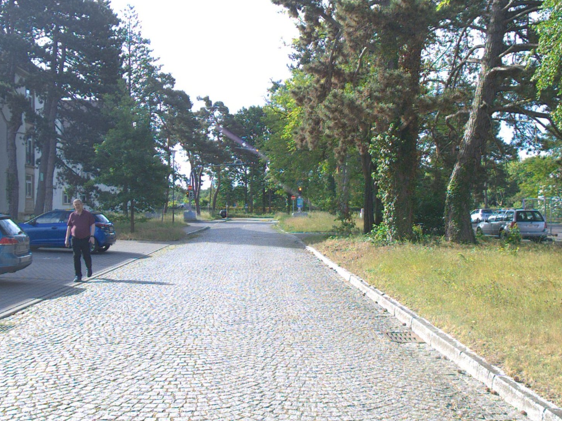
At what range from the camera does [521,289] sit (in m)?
8.65

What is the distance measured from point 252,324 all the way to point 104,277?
7692mm

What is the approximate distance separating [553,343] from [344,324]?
3032 millimetres

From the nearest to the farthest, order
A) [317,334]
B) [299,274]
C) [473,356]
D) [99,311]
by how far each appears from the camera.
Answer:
[473,356], [317,334], [99,311], [299,274]

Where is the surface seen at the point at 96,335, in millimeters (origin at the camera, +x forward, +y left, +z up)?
(7592, 2272, -1477)

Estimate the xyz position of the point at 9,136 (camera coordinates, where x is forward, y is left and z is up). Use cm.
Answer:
(4692, 2080, 543)

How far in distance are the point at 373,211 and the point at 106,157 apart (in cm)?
1977

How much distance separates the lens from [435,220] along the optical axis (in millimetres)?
29465

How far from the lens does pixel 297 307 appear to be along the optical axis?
980cm

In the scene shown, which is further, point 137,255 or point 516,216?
point 516,216

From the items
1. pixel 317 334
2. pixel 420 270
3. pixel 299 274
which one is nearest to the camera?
pixel 317 334

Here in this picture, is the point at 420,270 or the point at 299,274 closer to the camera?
the point at 420,270

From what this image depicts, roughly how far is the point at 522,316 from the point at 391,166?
12097 mm

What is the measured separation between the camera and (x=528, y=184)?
60.3m

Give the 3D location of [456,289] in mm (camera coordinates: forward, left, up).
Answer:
(9518, -2682, -1152)

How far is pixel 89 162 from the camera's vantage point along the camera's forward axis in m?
39.9

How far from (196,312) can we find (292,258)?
10328 millimetres

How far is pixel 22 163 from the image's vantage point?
4983cm

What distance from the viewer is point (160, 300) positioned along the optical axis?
10.4 m

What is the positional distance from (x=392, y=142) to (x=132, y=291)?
1050cm

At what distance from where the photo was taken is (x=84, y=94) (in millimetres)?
39598

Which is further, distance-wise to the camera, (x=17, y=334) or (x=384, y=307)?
(x=384, y=307)

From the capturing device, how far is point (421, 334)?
27.0 feet
